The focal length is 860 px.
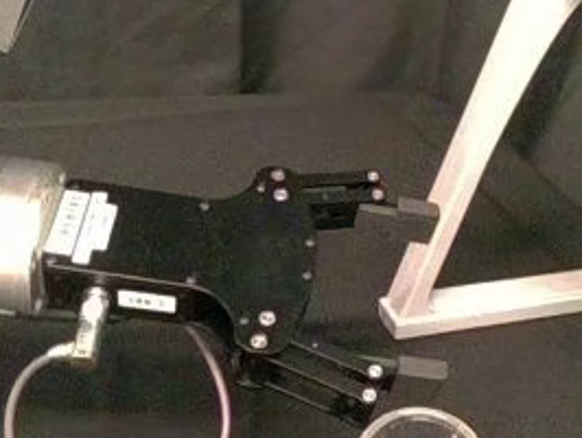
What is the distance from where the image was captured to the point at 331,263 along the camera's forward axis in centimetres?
54.0

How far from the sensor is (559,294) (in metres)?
0.510

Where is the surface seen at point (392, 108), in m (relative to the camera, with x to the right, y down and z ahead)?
(0.092, -0.099, 0.773)

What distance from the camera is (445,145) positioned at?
718mm

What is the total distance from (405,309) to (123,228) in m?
0.200

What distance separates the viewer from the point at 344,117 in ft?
2.461

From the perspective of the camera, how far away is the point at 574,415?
1.432ft

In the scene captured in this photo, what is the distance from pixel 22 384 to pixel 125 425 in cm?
9.6

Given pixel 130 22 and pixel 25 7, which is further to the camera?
pixel 130 22

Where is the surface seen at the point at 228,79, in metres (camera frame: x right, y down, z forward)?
(-0.054, -0.122, 0.767)

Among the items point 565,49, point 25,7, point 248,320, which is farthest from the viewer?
point 565,49

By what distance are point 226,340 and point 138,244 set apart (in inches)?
1.88

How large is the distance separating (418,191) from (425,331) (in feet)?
0.612

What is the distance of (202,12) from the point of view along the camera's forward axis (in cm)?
72.8

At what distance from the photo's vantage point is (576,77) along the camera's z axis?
2.789 feet

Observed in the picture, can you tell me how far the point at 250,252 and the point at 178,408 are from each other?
0.126 m

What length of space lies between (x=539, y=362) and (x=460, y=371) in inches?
1.86

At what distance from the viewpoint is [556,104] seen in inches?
34.01

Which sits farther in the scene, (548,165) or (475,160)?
(548,165)

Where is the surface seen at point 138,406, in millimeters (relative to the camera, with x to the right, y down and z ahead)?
(-72, 90, 414)

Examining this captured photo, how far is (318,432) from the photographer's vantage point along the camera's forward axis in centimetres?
40.9

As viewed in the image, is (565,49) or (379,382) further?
(565,49)

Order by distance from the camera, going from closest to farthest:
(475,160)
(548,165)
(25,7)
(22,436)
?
1. (25,7)
2. (22,436)
3. (475,160)
4. (548,165)
